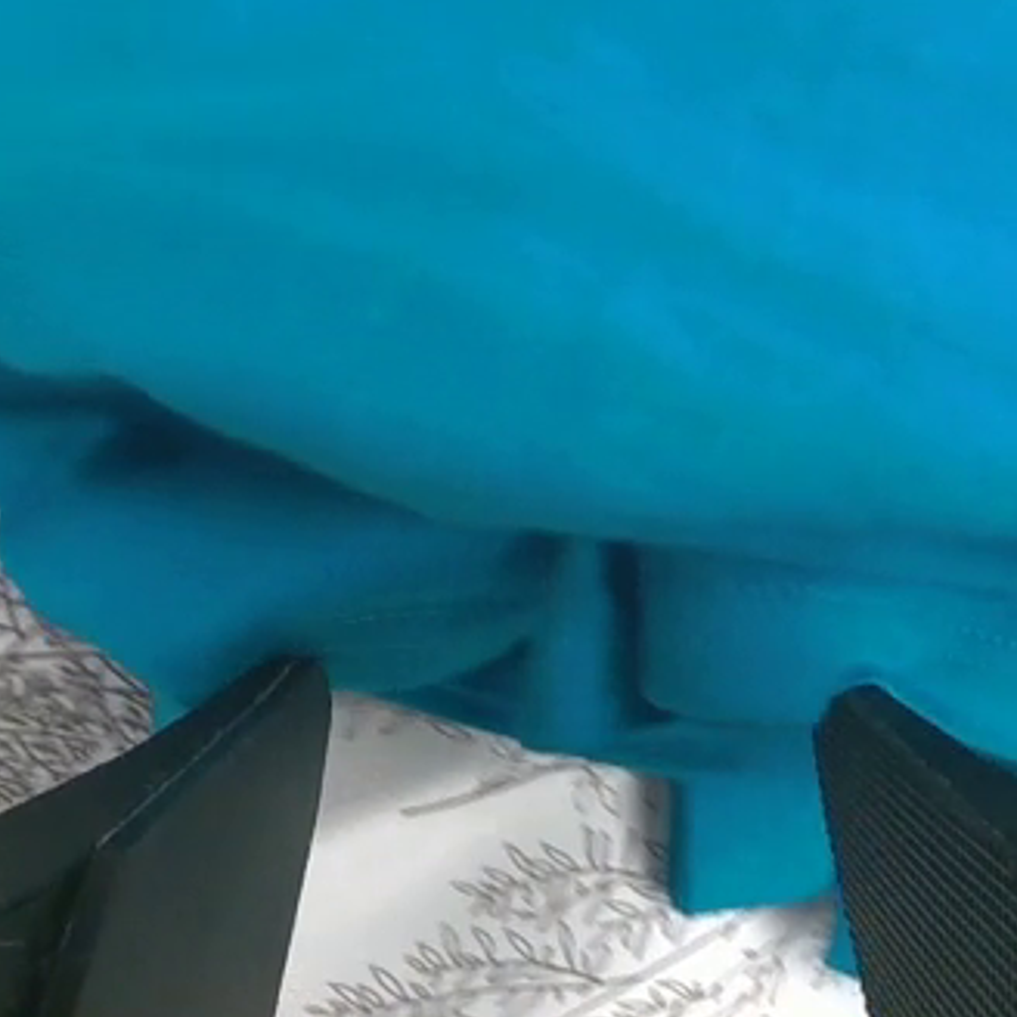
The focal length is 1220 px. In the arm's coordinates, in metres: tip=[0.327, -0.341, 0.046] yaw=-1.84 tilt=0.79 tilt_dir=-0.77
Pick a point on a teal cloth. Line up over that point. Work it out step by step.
Teal cloth: pixel (634, 274)
Spot straight below the gripper: (559, 694)
Offset right in the picture ≈ -0.009 m, ignoring height (the point only appears right of the landing spot because of the viewpoint)
Offset up in the picture ≈ 0.049 m
Picture right, in the arm's axes = (cos(yaw), sin(yaw)) = (cos(-1.84), sin(-1.84)) = (-0.266, -0.964)
Picture up, in the arm's axes = (-sin(yaw), cos(yaw)) = (0.964, -0.266)
Move = offset right × picture right + offset up × picture up = -0.009 × (-0.266, -0.964) + 0.049 × (0.964, -0.266) = (0.050, -0.004) m
Goal = tip + move = (0.327, -0.341) + (0.050, -0.004) = (0.377, -0.345) m
Distance to move = √(0.050² + (-0.004)²) = 0.050 m
Lined up before the move (within 0.02 m)? 0.050 ≥ 0.02, so no
